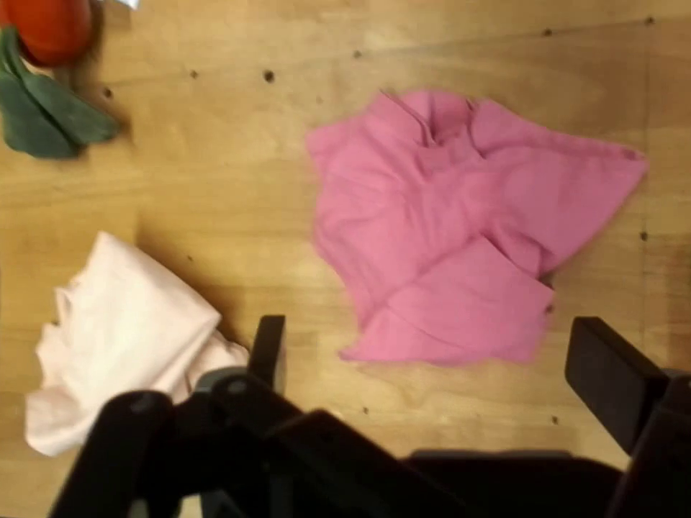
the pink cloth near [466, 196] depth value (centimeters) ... 38.8
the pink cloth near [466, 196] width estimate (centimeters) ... 22.3
